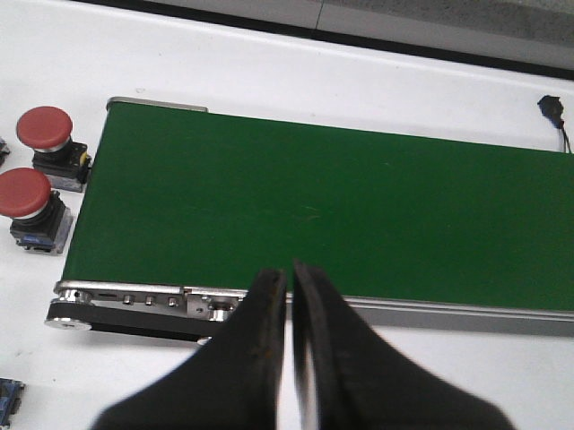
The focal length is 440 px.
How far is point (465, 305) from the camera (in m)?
0.326
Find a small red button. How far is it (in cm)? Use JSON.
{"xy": [24, 187], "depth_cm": 30.4}
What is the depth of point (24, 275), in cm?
34.9
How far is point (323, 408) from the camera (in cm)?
7.9
